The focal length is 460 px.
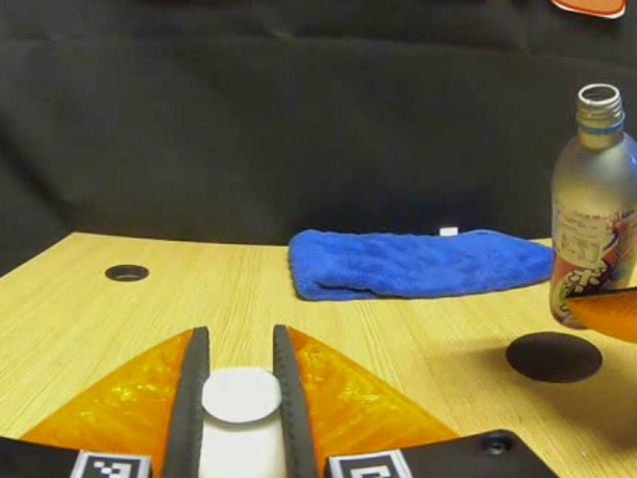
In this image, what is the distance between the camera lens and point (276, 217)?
65.0 cm

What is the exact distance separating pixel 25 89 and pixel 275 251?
453 millimetres

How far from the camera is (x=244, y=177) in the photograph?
614 millimetres

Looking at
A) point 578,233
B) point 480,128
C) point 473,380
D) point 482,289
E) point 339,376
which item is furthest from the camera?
point 480,128

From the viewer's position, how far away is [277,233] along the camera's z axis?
0.66 m

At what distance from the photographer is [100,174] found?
22.95 inches

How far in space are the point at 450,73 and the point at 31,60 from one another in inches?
23.10

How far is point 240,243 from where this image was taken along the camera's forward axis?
0.67 metres

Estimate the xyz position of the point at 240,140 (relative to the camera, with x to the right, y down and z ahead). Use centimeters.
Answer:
(-10.6, -15.1, 58.7)

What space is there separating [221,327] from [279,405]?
0.34 m

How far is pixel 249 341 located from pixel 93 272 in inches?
9.73

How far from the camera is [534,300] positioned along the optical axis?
0.49m

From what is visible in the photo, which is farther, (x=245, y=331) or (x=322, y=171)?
(x=322, y=171)

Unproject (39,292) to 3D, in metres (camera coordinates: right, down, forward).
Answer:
(-0.311, 0.085, 0.443)

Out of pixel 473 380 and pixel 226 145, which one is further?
pixel 226 145

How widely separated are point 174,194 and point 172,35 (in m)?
0.26

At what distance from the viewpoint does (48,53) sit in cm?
48.3

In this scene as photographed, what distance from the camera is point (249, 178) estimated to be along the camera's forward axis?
2.020 ft

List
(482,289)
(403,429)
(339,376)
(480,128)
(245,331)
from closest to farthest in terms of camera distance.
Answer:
1. (403,429)
2. (339,376)
3. (245,331)
4. (482,289)
5. (480,128)

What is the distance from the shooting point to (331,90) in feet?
1.83

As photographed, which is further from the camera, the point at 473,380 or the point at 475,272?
the point at 475,272

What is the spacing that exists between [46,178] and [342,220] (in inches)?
17.50

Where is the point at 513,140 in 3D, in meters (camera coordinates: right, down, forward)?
(0.290, -0.145, 0.599)
